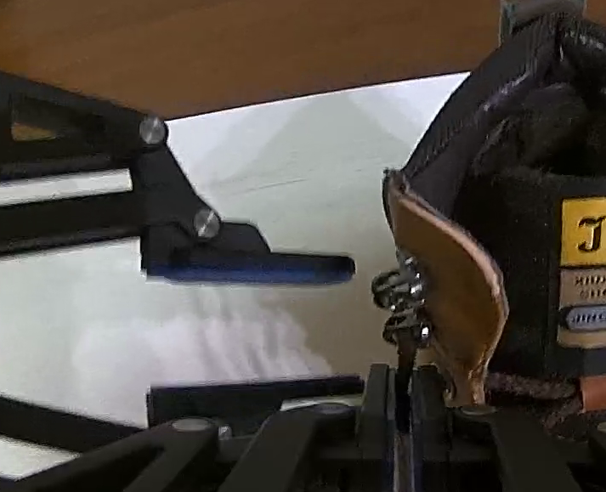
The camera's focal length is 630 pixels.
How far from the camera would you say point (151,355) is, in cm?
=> It's about 27.8 cm away.
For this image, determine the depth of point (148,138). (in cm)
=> 15.9 cm, roughly.
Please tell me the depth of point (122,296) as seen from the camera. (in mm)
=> It's about 294 mm away.
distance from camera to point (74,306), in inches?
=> It's 11.7 in away.
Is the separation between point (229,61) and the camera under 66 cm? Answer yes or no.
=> No.
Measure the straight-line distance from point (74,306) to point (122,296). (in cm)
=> Close to 2.7 cm.
